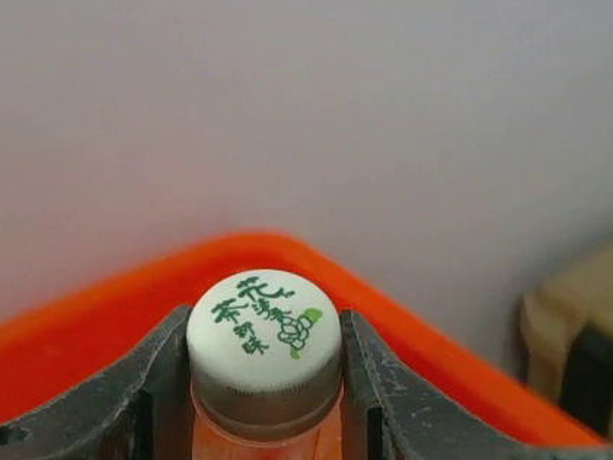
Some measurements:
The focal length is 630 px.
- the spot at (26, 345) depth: 320mm
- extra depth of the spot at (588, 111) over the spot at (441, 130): 90mm
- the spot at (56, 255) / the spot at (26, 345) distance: 57mm
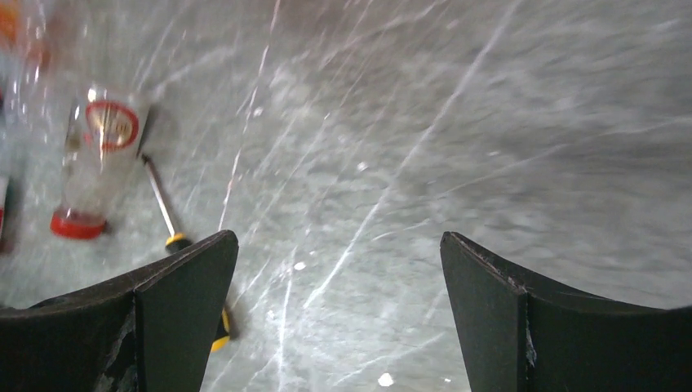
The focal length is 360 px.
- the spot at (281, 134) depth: 309mm
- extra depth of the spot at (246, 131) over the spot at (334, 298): 44mm
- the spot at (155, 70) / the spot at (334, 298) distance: 295mm
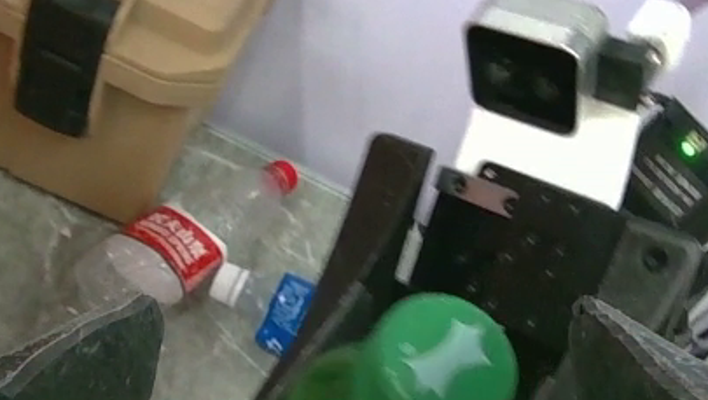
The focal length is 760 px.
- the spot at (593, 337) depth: 129mm
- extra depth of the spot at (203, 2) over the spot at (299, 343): 273mm
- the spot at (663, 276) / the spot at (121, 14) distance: 373mm
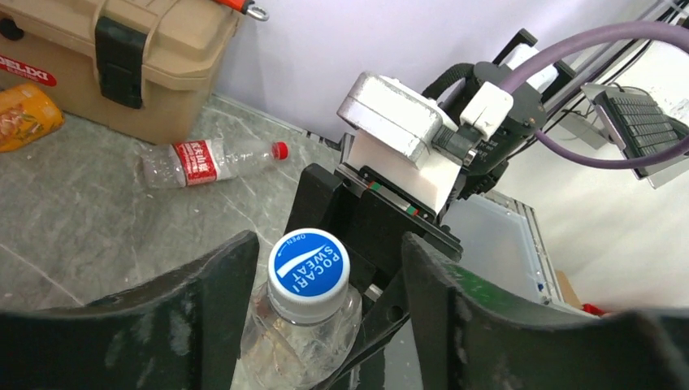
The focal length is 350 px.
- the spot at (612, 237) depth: 1344mm
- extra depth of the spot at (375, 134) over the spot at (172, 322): 77mm
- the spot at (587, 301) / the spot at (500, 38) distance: 1661mm
